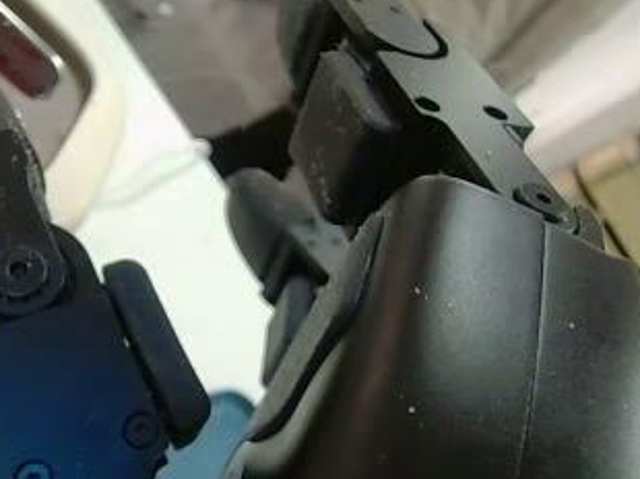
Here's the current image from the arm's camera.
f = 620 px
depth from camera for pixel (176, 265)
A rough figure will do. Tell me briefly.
51 cm or so.
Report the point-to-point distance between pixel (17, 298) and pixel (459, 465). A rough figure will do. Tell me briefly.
The distance is about 5 cm.
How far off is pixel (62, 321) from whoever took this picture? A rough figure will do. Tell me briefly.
Around 7 cm.
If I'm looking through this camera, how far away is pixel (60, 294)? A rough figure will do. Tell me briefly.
Maybe 7 cm.
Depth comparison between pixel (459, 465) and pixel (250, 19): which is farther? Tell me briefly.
Pixel (250, 19) is further away.
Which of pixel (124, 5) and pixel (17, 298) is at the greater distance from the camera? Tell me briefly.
Pixel (124, 5) lies farther out.
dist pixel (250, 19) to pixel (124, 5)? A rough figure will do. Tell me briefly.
Somewhere around 71 cm.
